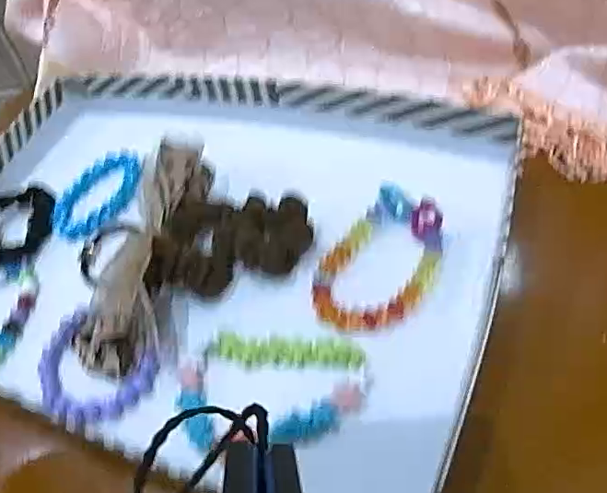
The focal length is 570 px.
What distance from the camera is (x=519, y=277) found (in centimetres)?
26.5

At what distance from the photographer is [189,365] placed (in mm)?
252

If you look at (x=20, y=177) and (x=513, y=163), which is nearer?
(x=513, y=163)

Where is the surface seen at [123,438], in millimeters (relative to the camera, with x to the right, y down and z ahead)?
(-81, 86, 235)

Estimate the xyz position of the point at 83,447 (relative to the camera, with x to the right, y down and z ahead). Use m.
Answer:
(-0.102, 0.093, 0.237)

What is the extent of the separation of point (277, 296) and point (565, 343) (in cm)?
13.9

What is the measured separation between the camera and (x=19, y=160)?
0.37 metres

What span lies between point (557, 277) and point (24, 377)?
278 millimetres

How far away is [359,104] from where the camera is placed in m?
0.32

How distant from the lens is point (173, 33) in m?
0.42

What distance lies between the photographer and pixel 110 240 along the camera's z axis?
318 millimetres

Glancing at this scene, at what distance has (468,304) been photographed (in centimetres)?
25.5

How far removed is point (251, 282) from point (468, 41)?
0.729ft

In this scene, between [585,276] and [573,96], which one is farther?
[573,96]

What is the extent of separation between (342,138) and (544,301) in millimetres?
155

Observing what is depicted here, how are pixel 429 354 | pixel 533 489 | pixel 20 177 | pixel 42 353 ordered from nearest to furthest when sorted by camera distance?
1. pixel 533 489
2. pixel 429 354
3. pixel 42 353
4. pixel 20 177

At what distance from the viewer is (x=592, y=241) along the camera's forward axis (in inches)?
10.75

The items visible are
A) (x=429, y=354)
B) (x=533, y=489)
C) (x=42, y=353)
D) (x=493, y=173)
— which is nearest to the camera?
(x=533, y=489)

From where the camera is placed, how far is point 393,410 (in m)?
0.23

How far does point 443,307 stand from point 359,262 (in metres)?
0.05

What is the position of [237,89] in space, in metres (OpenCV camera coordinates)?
(-0.040, -0.100, 0.347)

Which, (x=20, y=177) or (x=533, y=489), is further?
(x=20, y=177)

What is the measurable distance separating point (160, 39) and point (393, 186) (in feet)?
0.85
